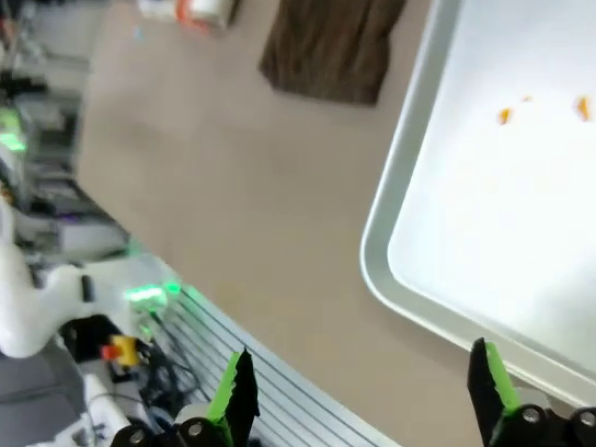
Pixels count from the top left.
The point at x=281, y=438 — depth? Roughly is fine.
About 64 cm.
What distance is the point at x=161, y=147 from the camera at? Roughly is fine.
About 59 cm.
What's the camera depth reading for the point at x=201, y=209? Roughly is fine.
About 53 cm.
How far into the scene is the point at x=135, y=206, counting from the camera? Roughly is fine.
About 65 cm.
Pick the nearer of the point at x=529, y=194 and the point at x=204, y=64.
The point at x=529, y=194.
Tell me the distance from the camera to the point at x=393, y=65. Roughly is fine.
About 35 cm.
